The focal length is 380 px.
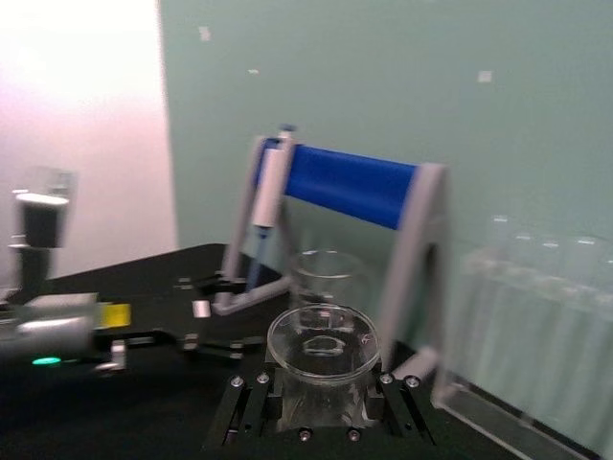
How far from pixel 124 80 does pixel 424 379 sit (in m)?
0.916

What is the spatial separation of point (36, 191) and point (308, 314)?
19.1 centimetres

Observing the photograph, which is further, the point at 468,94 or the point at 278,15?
the point at 278,15

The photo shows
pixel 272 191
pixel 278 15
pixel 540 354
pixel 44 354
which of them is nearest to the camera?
pixel 44 354

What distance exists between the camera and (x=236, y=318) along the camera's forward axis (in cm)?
58.3

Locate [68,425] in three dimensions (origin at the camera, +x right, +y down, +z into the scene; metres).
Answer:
(-0.240, 0.200, 0.381)

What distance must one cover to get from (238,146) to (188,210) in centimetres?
32.7

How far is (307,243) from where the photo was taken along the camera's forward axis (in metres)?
0.670

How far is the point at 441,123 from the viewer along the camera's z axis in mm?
442

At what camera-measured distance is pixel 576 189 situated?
1.159 ft

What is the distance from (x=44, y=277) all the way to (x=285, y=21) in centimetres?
52.2

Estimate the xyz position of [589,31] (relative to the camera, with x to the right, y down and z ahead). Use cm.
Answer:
(24.8, -17.3, 32.5)

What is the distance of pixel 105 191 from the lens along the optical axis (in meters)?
0.960

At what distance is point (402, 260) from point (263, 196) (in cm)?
21.1

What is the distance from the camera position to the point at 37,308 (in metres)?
0.310

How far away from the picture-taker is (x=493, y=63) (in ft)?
1.266

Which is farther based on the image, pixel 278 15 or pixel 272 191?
pixel 278 15

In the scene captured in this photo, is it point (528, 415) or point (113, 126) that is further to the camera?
point (113, 126)

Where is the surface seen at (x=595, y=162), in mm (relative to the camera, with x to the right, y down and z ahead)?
(264, -61, 339)

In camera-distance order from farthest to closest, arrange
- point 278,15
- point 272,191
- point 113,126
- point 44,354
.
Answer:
point 113,126, point 278,15, point 272,191, point 44,354

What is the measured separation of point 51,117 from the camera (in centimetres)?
84.4

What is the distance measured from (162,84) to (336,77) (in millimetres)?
605

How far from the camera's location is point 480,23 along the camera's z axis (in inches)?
15.28
